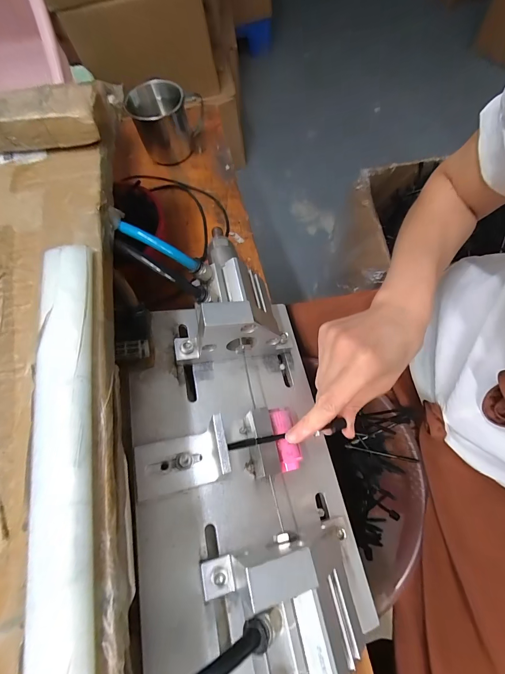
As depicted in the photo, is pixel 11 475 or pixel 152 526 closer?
pixel 11 475

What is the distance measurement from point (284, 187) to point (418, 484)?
1.497 metres

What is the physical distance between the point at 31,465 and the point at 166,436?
102 mm

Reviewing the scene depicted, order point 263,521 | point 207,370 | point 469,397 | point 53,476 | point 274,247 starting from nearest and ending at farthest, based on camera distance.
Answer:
point 53,476 < point 263,521 < point 207,370 < point 469,397 < point 274,247

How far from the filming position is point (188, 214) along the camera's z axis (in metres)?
0.415

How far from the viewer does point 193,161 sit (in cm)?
45.1

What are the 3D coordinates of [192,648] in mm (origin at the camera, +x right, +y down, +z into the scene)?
(-36, 193, 192)

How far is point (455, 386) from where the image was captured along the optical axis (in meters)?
0.335

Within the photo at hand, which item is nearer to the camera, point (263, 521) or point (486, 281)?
point (263, 521)

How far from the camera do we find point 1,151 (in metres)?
0.253

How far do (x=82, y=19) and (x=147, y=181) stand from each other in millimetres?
902

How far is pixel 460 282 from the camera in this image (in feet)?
1.245

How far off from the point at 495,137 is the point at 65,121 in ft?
1.100

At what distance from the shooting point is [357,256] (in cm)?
72.7

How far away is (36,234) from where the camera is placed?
220 millimetres

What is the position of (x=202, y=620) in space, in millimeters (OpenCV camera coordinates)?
(-32, 184, 201)

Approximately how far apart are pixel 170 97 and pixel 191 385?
15.96 inches

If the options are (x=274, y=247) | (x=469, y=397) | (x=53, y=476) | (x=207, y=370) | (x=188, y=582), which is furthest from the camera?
(x=274, y=247)

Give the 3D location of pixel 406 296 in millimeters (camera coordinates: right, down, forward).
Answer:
(132, -34, 259)

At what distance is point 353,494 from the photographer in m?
0.466

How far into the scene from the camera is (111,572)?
0.144 meters

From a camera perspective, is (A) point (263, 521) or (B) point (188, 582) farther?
(A) point (263, 521)

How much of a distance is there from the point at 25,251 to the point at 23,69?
35.2 centimetres
